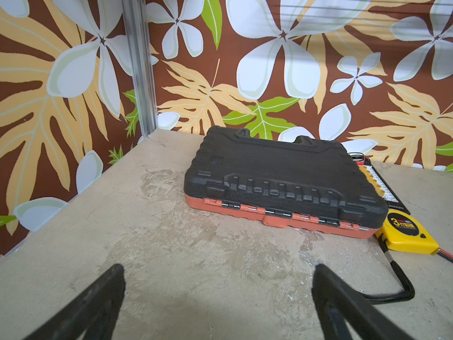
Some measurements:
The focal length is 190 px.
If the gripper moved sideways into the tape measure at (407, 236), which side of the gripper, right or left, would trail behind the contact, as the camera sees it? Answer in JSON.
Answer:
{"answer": "left"}
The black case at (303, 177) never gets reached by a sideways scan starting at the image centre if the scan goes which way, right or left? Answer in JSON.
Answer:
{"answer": "left"}
